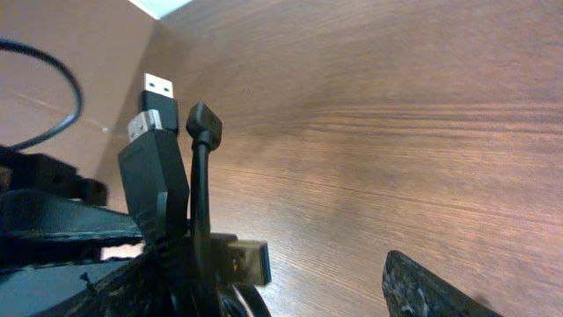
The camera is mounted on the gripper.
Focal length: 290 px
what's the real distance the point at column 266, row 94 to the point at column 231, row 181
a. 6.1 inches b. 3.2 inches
a
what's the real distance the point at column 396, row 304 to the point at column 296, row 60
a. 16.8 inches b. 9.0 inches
a
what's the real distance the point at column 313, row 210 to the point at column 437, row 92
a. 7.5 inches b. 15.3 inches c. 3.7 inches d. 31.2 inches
a
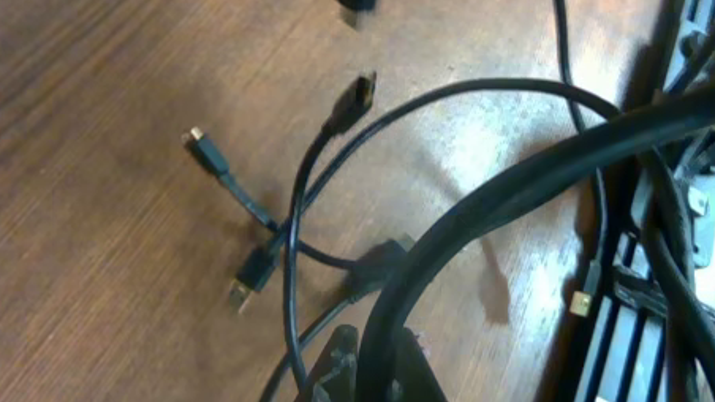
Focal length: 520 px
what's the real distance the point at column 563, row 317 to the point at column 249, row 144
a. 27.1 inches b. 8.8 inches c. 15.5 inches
b
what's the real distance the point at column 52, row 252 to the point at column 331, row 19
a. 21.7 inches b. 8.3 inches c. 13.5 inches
b
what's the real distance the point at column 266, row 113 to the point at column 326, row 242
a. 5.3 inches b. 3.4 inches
b
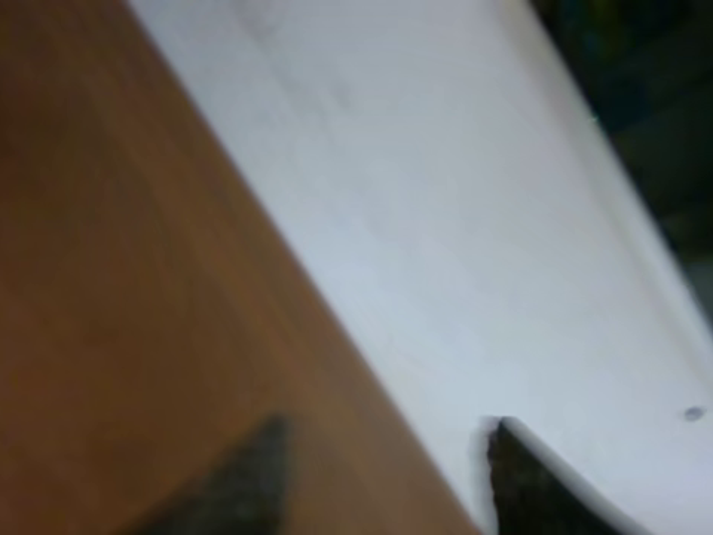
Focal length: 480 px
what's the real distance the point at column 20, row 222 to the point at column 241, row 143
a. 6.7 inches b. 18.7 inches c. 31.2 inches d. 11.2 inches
d
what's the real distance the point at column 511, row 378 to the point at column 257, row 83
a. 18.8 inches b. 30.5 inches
a
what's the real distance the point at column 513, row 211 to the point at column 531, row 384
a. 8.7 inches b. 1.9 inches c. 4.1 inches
a
